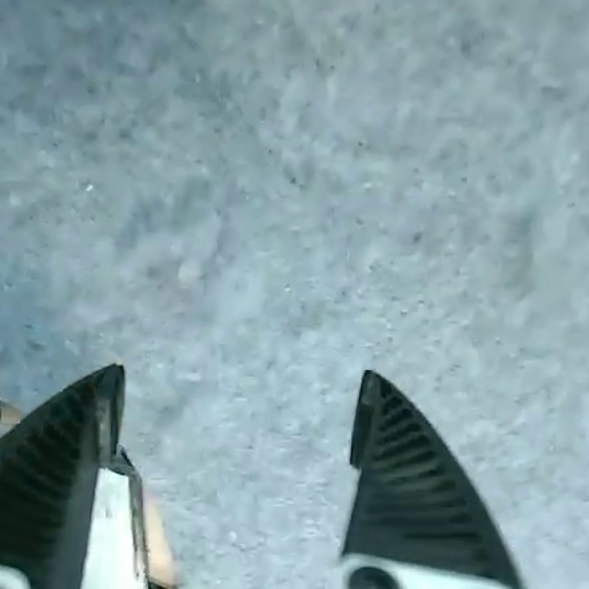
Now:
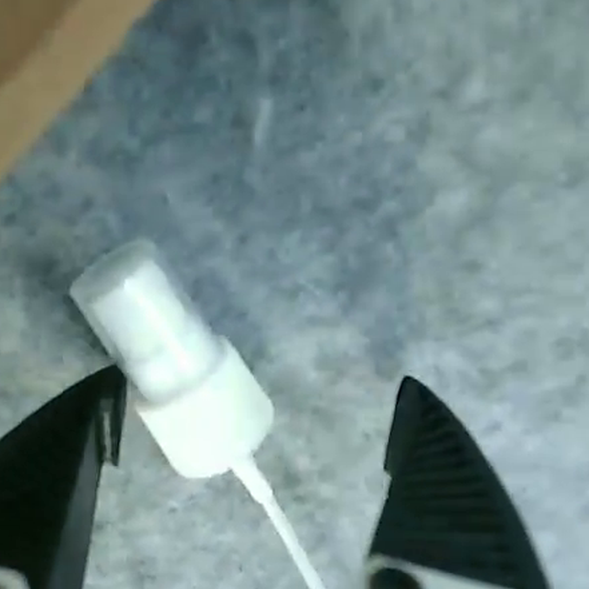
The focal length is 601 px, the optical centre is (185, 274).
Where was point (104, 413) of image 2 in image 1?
on the gripper
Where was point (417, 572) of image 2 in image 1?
on the gripper
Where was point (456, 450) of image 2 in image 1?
on the gripper
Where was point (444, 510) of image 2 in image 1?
on the gripper
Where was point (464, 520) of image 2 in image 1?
on the gripper
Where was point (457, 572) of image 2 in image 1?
on the gripper
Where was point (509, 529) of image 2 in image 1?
on the gripper
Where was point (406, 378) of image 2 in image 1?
on the gripper
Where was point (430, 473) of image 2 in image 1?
on the gripper
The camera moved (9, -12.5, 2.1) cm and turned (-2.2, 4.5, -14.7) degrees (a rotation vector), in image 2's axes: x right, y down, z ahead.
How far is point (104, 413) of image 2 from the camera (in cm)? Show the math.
In image 1: it moves with the camera, so can't triangulate
Estimated depth ≈ 11.0 cm
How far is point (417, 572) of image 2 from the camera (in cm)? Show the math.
In image 1: it moves with the camera, so can't triangulate
Estimated depth ≈ 7.5 cm
